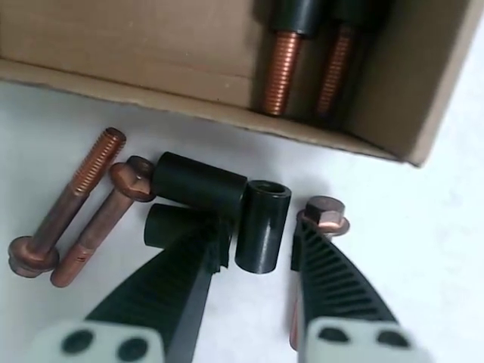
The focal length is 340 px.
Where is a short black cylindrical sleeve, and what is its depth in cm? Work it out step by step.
Location: (263, 224)
Opposite edges: (250, 272), (270, 181)
Size in the image = √((270 − 250)² + (272 − 181)²) = 93 px
Physical size ≈ 3.6 cm
Depth = focal length × physical size / size in the image = 340 × 3.6 / 93 = 13.2 cm
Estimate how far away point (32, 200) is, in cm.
14.5
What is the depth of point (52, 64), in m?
0.13
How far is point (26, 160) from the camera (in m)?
0.14
